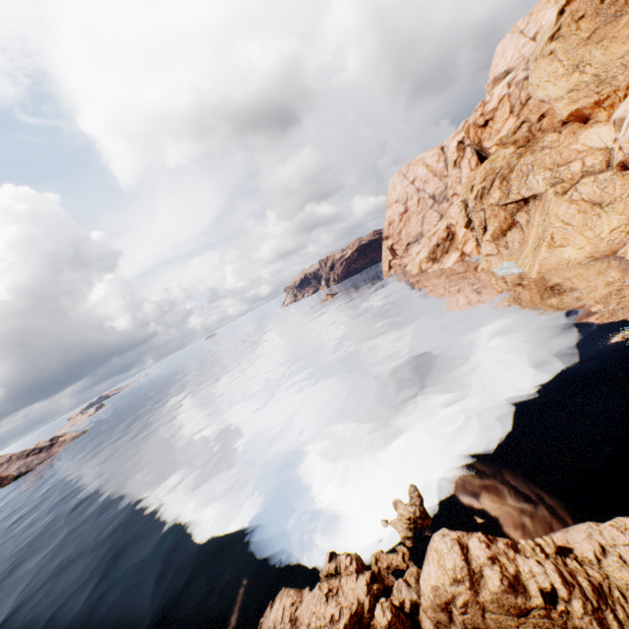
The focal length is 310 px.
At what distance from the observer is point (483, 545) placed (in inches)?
414

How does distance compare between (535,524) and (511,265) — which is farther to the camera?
(511,265)

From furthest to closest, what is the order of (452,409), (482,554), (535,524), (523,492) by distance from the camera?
(452,409) → (523,492) → (535,524) → (482,554)

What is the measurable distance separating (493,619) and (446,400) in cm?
1454

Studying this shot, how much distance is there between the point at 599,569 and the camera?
9.34 meters

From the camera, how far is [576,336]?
879 inches

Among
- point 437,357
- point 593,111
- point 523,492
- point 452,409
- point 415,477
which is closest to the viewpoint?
point 523,492

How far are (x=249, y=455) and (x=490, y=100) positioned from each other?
7255cm

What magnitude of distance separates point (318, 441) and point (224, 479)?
32.9 feet

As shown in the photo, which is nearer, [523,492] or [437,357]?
[523,492]

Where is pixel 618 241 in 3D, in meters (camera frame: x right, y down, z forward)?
(30.10, -7.25, 31.12)

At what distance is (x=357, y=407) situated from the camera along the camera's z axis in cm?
2900

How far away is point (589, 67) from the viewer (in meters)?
34.9

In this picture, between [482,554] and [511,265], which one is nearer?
[482,554]

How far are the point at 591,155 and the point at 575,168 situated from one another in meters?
1.86

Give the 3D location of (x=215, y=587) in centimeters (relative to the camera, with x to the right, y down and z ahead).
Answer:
(-558, 1541, 1777)

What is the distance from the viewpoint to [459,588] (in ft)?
32.8

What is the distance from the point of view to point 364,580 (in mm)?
13023

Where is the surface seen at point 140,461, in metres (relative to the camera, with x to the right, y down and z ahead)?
(-26.52, 22.34, 47.81)

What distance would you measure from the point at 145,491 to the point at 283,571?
26643mm

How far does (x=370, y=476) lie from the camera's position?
19.8m

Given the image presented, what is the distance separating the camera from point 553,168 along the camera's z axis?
39906 mm

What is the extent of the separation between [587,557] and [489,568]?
9.77 feet
